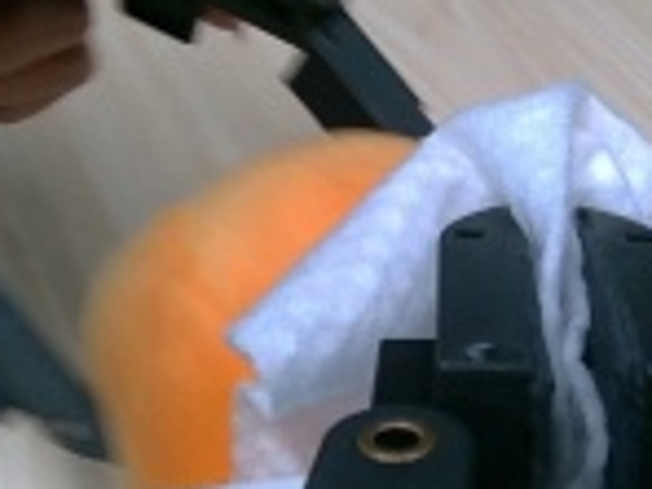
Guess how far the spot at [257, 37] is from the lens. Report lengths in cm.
approximately 36.1 centimeters
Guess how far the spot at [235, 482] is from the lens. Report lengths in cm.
approximately 9.9 centimeters
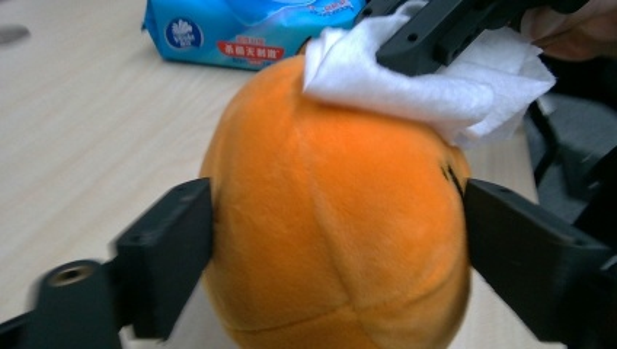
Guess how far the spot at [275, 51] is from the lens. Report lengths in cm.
approximately 28.6 centimeters
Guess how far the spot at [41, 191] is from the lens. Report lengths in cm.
approximately 20.1 centimeters
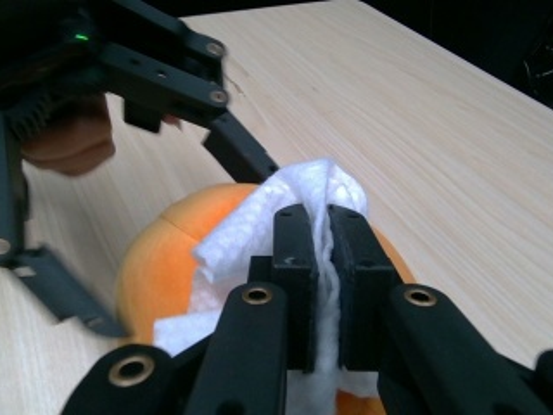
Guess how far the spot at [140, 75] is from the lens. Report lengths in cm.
approximately 13.9 centimeters
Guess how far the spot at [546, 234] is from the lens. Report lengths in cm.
approximately 30.7 centimeters
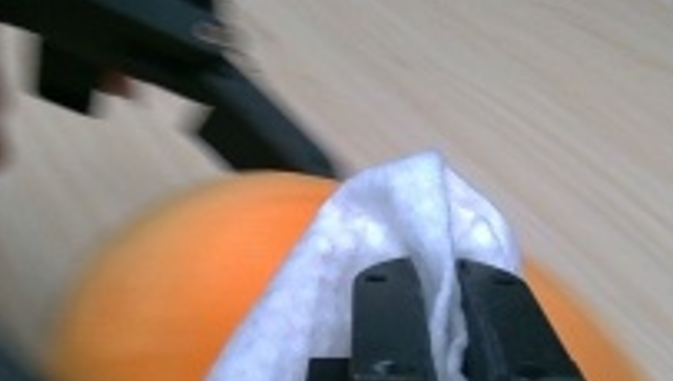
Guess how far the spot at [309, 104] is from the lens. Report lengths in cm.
approximately 38.5 centimeters
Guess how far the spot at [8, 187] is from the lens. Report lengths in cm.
approximately 31.4 centimeters
